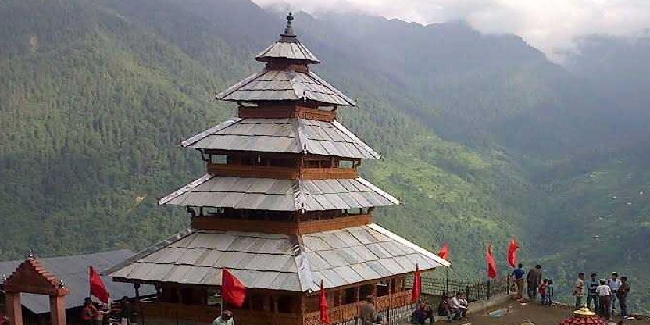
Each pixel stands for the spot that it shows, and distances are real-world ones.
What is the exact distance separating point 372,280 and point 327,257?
1908mm

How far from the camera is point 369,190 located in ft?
105

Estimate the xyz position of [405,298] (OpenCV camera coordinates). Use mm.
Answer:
(3426, 5742, 31183)

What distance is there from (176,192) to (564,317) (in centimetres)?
1728

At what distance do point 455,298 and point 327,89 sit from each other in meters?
10.7

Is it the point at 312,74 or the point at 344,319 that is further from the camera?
the point at 312,74

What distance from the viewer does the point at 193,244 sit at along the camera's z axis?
29.4 meters

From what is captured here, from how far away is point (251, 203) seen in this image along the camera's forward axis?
2888 centimetres

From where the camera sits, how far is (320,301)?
2604 centimetres

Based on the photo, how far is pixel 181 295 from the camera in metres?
29.2

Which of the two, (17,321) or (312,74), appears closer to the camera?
(17,321)

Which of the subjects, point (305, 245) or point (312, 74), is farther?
point (312, 74)

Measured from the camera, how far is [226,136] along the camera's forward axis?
3124cm

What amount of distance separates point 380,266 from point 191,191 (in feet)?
27.6

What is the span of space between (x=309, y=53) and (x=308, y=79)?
1699 mm

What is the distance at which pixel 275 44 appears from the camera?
33.5 meters

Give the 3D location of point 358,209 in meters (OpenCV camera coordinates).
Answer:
(1.58, 2.19, 34.12)

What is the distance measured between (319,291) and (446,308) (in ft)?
21.7

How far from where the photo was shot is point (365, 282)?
27.9 metres

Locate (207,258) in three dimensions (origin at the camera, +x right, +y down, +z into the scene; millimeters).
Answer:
(-4482, 3651, 28334)

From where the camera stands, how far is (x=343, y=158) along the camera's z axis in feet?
103
